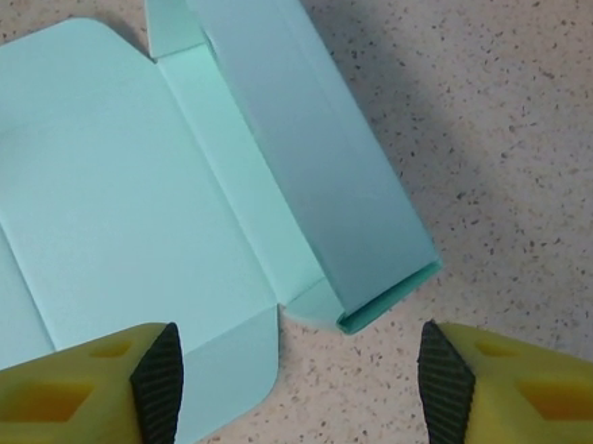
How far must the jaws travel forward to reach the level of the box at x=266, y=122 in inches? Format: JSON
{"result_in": 4}
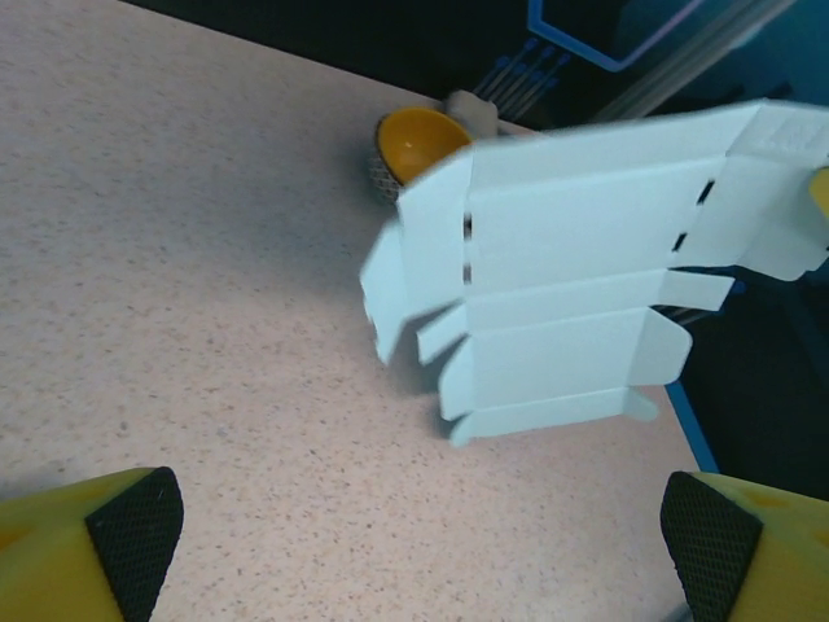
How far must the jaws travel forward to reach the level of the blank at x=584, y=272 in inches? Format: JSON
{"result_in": 10}
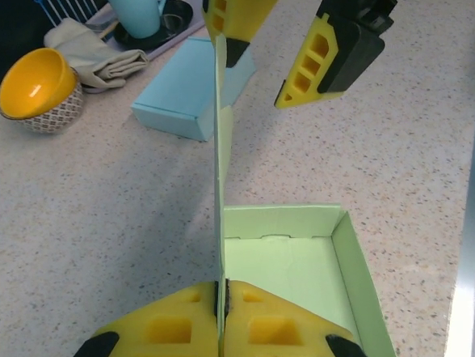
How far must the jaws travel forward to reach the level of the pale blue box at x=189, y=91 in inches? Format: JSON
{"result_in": 13}
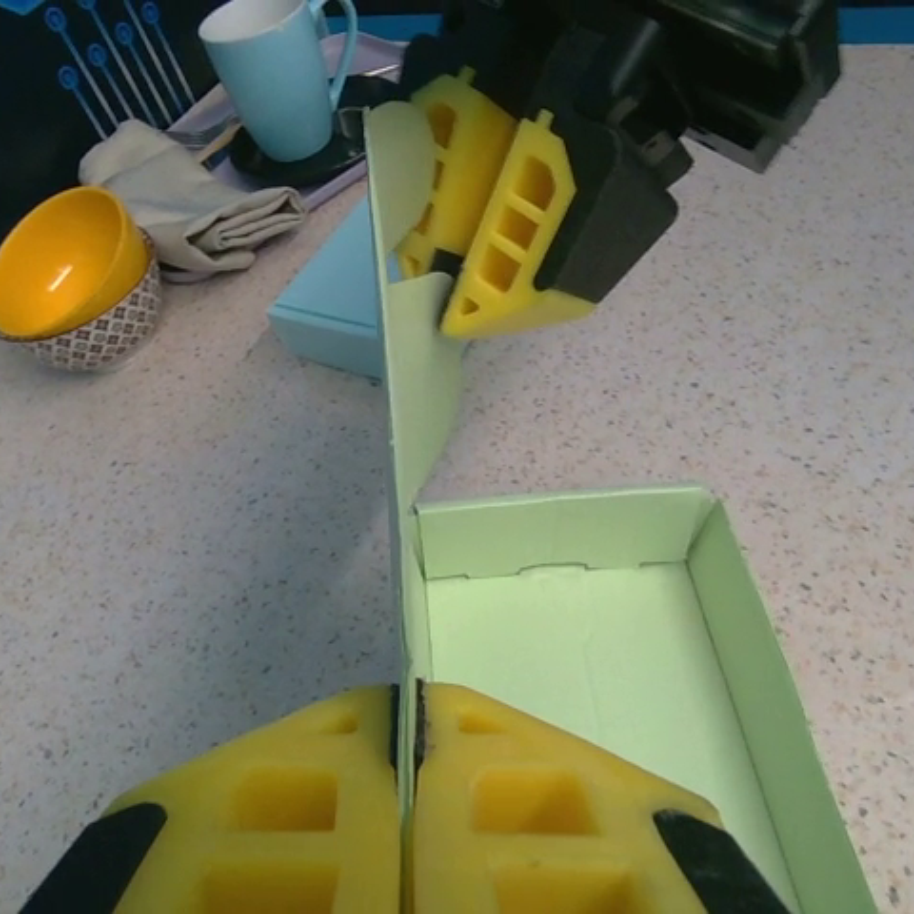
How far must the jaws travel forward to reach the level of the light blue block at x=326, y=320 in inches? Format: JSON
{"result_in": 13}
